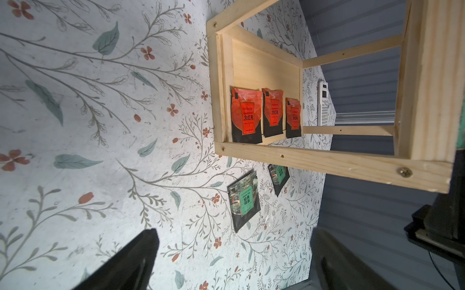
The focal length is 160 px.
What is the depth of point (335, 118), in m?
0.811
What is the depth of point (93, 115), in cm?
15.1
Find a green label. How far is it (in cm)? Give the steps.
Pixel: (246, 195)
Edge pixels: (245, 189), (247, 212)
Span in the image = sqrt((247 - 245)**2 + (212 - 189)**2) = 23 px
Real span ~ 4.7 cm
Distance from the camera = focal length * real span / span in the image = 160 * 4.7 / 23 = 32.7 cm
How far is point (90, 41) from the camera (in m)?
0.147
